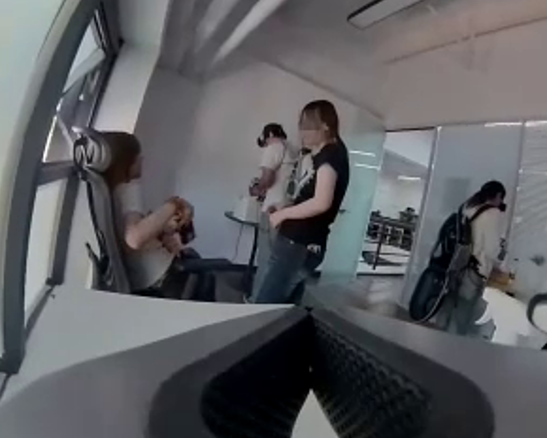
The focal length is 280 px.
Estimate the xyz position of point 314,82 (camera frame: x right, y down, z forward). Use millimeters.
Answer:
(509, -1787, 3411)

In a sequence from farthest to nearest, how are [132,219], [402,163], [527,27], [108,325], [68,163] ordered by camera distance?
[402,163] > [527,27] > [68,163] > [132,219] > [108,325]

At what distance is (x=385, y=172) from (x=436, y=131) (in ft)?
3.388

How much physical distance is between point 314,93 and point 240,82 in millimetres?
1017

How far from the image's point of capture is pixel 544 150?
199.8 cm

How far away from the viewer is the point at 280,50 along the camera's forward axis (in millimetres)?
3126

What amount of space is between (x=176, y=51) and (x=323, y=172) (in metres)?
1.881

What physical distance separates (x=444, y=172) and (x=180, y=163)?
120.72 inches

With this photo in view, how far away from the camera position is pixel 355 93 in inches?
146.02

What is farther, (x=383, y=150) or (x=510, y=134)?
(x=383, y=150)

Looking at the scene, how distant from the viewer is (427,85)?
3.248 m

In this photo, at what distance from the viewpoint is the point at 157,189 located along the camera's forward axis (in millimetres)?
2897

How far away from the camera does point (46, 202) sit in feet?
4.884

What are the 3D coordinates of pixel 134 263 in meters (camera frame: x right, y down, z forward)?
(-0.578, 0.196, 1.167)

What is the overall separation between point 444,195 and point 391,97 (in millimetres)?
1815

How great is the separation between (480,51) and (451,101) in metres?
0.727

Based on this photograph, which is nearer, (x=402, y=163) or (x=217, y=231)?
(x=217, y=231)

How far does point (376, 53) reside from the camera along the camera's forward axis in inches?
144.25

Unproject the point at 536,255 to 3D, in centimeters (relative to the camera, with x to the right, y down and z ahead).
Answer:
(239.9, 44.8, 202.6)

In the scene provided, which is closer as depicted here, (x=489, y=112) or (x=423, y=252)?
(x=489, y=112)

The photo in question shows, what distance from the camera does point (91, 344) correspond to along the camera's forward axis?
0.445 m

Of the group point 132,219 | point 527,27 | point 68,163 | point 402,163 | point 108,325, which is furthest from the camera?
point 402,163

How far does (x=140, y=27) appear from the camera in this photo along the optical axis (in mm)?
1352
